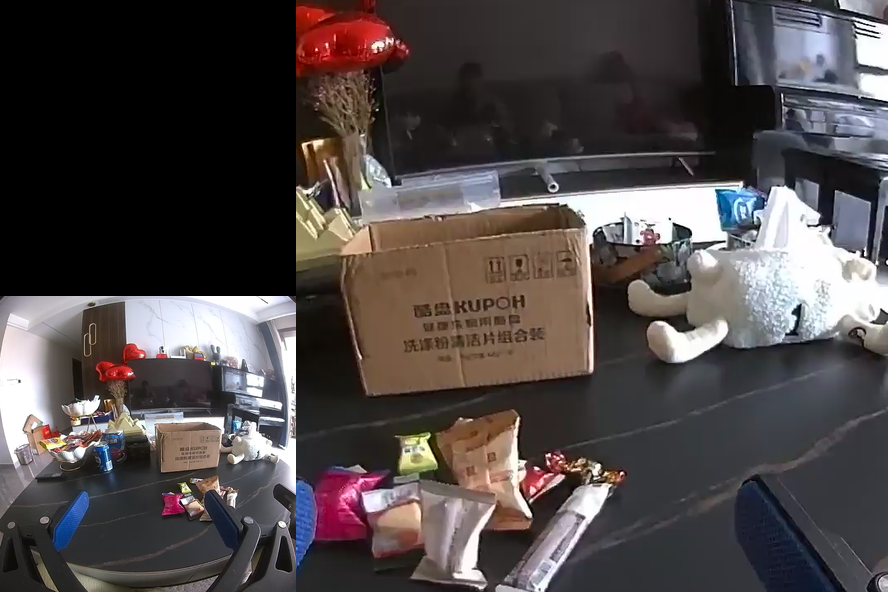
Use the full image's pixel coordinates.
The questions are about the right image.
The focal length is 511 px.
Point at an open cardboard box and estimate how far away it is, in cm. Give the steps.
Location: (472, 300)
Edges: (348, 313), (590, 286)
Size in pixels = √((590 - 348)² + (313 - 286)²) = 244 px
Real size ≈ 22.7 cm
Distance = focal length · real size / size in pixels = 511 · 22.7 / 244 = 47.5 cm
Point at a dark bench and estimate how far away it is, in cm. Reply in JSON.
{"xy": [764, 415], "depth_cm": 42.1}
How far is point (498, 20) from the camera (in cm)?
157.9
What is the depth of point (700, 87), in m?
1.739
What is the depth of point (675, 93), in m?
1.743
